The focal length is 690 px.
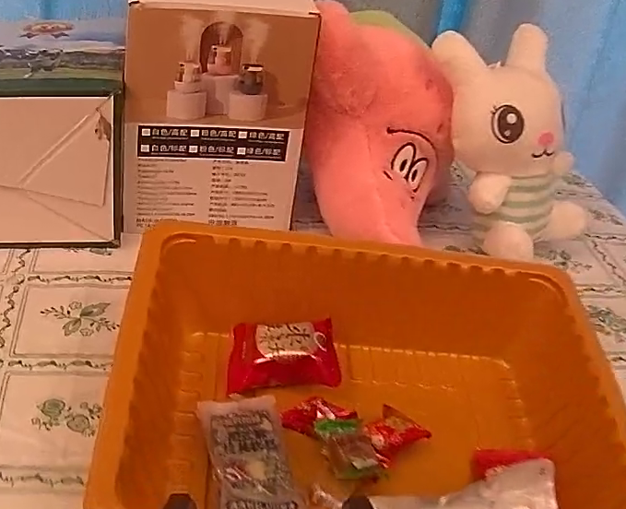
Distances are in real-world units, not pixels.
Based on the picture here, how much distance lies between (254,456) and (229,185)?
0.24 m

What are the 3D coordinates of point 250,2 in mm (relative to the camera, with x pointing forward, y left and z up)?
(460, 42, 178)

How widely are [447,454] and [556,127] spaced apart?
294mm

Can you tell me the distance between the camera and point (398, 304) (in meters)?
0.43

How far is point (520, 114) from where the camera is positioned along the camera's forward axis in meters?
0.51

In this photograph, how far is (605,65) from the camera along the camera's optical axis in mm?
750

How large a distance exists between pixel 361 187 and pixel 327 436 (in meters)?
0.23

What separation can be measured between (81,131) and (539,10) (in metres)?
0.49

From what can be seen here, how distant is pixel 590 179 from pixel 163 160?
0.59 metres

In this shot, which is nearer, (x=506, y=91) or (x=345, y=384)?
(x=345, y=384)

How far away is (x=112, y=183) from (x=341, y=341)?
196 mm

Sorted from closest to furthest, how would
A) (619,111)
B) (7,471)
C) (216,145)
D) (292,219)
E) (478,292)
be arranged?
(7,471), (478,292), (216,145), (292,219), (619,111)

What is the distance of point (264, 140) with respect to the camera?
50.6 cm

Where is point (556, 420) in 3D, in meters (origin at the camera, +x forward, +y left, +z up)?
(0.388, -0.148, -0.096)

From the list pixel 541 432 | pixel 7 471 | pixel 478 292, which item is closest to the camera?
pixel 7 471

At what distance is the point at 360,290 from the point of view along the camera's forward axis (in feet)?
1.40

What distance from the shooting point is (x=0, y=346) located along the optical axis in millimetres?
399

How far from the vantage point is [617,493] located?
0.32 metres

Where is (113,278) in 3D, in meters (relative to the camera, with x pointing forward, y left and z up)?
(0.472, 0.140, -0.015)

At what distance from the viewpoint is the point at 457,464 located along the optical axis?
0.38 meters

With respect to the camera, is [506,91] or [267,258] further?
[506,91]

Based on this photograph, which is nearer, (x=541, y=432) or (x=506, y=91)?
(x=541, y=432)

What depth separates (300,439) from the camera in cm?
37.2
